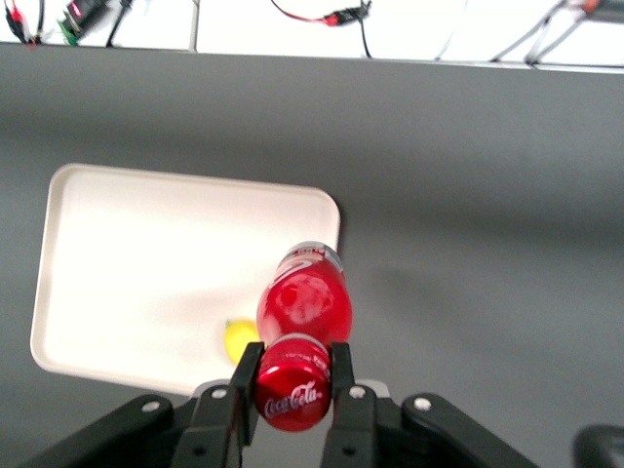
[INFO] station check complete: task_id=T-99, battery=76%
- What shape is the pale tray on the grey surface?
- It is a rectangle with rounded corners.
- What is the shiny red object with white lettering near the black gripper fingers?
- Bottle
- Is the separation between the bottle at (303, 303) and the camera under 10 inches?
- yes
- Does the surface at (197, 130) or the surface at (111, 430) sit farther from the camera?
- The surface at (197, 130) sits farther back.
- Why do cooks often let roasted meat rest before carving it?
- Resting helps the meat keep more of its juices when it is cut.
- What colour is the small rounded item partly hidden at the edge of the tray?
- Bright yellow
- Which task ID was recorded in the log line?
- T-99
